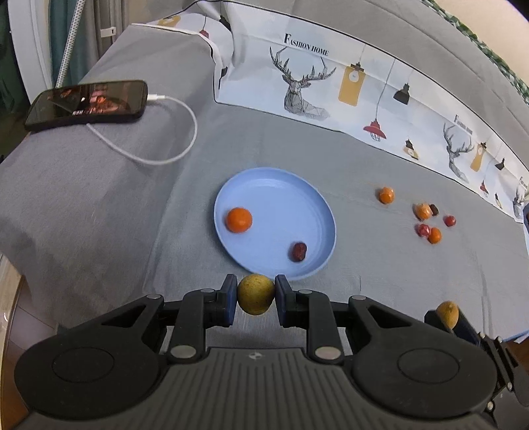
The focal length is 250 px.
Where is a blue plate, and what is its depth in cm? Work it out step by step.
Position in the image: (289, 211)
Opposite edges: (214, 203), (335, 244)
Size in pixels = sqrt((335 - 214)**2 + (244 - 203)**2) = 128 px
Actual size ~ 20.1 cm
Depth = focal length * actual size / size in pixels = 250 * 20.1 / 128 = 39.3 cm
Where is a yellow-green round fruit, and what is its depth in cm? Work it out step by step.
Position in the image: (256, 290)
Opposite edges: (256, 274), (256, 315)
Size in pixels = 315 - 274 = 41 px
Actual size ~ 2.2 cm
Depth = focal length * actual size / size in pixels = 250 * 2.2 / 41 = 13.4 cm
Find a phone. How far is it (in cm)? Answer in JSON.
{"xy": [120, 100], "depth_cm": 23.3}
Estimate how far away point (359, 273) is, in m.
0.390
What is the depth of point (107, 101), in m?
0.227
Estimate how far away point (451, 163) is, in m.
0.660
